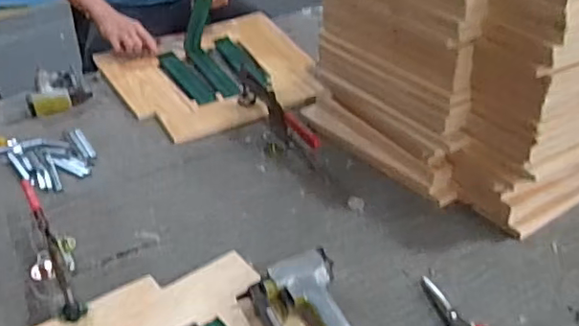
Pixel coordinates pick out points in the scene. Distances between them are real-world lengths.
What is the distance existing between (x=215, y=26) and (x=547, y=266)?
3.492 ft

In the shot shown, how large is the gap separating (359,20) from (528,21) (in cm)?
31.3

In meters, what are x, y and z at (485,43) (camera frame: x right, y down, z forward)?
(0.280, -0.171, 0.842)

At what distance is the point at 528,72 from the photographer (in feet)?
2.598

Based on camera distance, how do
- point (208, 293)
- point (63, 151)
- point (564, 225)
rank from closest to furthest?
point (208, 293) → point (564, 225) → point (63, 151)

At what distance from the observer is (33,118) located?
127.2 cm

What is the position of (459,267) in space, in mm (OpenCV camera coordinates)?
(253, 157, 878)

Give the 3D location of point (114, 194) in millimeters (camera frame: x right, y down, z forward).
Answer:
(-326, 58, 1055)

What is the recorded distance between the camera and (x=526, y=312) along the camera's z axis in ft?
2.653

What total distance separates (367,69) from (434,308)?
430 mm

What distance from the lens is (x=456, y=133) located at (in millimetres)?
920

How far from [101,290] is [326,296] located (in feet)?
1.125

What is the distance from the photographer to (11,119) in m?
1.273

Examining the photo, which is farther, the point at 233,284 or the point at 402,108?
the point at 402,108

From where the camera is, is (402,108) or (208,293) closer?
(208,293)

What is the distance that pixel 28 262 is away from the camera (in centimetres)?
92.1

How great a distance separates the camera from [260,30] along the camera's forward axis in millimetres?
1534

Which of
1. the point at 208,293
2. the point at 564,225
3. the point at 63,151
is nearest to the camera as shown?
the point at 208,293

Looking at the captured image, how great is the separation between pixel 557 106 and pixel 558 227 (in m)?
0.231

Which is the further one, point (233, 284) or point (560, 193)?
point (560, 193)

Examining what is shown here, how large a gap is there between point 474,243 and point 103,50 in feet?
3.289

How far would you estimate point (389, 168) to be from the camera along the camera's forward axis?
3.512ft

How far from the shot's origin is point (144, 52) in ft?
4.674
